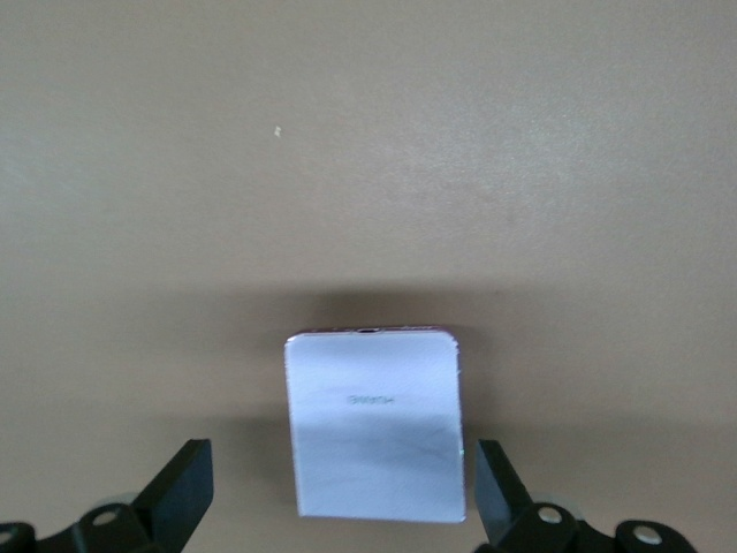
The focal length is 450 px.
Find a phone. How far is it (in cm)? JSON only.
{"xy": [374, 392], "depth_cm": 18.9}
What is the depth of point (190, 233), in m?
0.208
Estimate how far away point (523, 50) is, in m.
0.182
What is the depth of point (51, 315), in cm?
22.0
